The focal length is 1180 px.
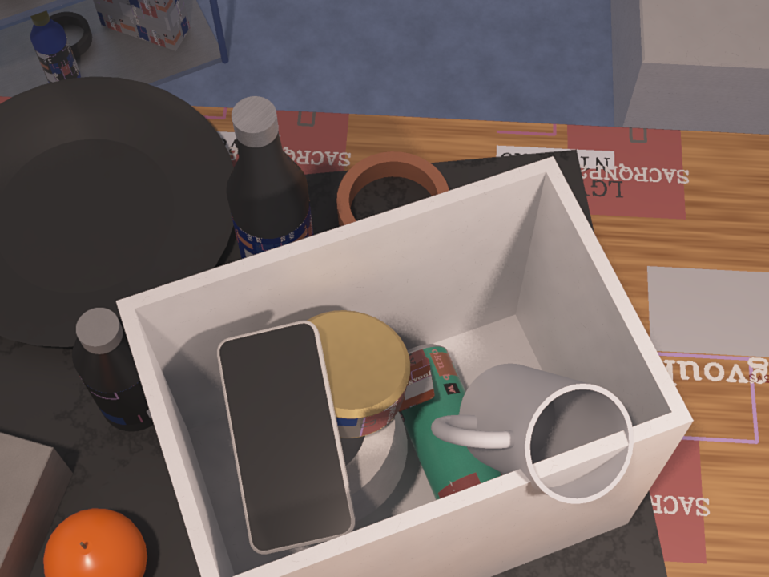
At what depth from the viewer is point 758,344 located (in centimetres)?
96.7

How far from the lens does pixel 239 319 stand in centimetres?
80.3

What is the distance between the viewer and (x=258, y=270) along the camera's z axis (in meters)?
0.755

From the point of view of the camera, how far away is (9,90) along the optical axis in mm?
2206

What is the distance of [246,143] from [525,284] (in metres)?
0.253

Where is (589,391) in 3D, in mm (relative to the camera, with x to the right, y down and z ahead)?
(123, 62, 712)

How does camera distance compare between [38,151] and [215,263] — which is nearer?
[215,263]

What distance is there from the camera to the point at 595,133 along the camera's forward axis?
1.062 m

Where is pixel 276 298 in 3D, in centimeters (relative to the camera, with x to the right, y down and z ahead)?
(-7.3, 0.7, 79.7)

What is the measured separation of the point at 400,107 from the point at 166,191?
121.7cm

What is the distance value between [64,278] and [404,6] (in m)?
1.459

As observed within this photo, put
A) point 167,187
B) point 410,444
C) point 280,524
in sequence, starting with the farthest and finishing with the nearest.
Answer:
point 167,187
point 410,444
point 280,524

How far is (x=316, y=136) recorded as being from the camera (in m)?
1.062

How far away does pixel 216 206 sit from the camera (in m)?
1.010

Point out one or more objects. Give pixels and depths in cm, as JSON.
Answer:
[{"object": "plate", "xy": [102, 200], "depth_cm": 102.7}, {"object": "mug", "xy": [554, 432], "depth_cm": 78.4}]

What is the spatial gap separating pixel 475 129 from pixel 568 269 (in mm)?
293

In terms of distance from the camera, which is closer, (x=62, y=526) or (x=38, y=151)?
(x=62, y=526)

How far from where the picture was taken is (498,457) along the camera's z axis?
0.718 m
